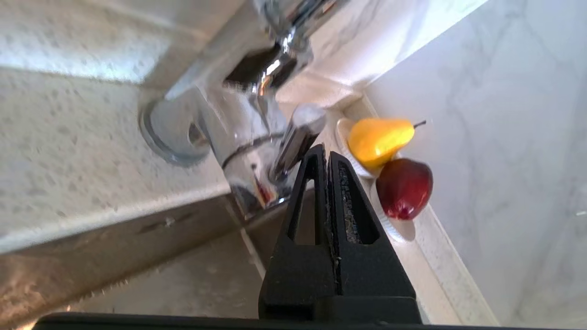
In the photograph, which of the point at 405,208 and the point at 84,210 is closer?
the point at 84,210

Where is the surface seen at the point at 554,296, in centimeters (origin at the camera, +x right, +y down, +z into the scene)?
(37.3, 18.2, 42.3)

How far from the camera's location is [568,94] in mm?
403

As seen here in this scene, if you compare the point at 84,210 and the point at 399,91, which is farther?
the point at 399,91

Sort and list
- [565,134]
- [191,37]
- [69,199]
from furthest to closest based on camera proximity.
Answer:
1. [565,134]
2. [191,37]
3. [69,199]

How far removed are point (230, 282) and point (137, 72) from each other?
0.323m

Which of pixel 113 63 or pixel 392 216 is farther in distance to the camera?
pixel 392 216

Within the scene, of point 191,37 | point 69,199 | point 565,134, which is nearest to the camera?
point 69,199

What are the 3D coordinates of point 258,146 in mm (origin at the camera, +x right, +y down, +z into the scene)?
(-24, -16, 201)

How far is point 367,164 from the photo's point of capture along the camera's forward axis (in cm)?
45.6

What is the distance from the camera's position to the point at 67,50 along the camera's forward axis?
0.158 meters

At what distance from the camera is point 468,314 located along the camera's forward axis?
1.509 ft

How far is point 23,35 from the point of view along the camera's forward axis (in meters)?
0.142

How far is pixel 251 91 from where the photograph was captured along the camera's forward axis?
0.217 m

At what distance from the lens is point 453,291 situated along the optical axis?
0.467 metres

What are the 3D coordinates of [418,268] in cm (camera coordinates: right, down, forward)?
(18.3, 14.5, 43.4)

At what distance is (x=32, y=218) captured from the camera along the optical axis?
0.435ft

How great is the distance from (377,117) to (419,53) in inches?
4.80

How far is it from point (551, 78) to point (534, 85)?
2.0 cm

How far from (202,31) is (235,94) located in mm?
46

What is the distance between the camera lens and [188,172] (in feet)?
0.698

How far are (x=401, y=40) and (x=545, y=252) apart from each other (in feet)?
1.212

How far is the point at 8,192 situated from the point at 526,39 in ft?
1.902
